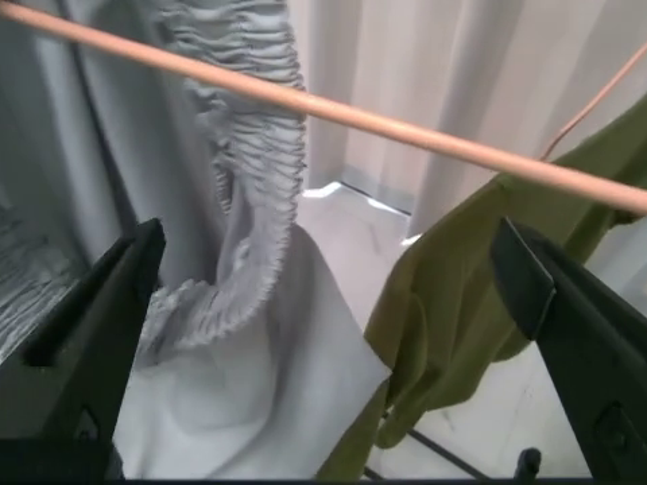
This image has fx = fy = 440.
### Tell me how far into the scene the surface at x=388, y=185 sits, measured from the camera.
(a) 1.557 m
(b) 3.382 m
(a)

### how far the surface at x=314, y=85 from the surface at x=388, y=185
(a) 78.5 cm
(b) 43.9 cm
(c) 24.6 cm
(b)

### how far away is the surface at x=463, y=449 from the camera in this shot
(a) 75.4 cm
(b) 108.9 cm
(b)

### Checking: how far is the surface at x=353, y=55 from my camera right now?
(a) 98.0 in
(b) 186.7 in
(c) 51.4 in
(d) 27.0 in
(c)

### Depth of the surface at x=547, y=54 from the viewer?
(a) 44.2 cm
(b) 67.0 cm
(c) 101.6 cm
(c)

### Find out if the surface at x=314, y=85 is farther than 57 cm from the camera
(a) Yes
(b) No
(a)

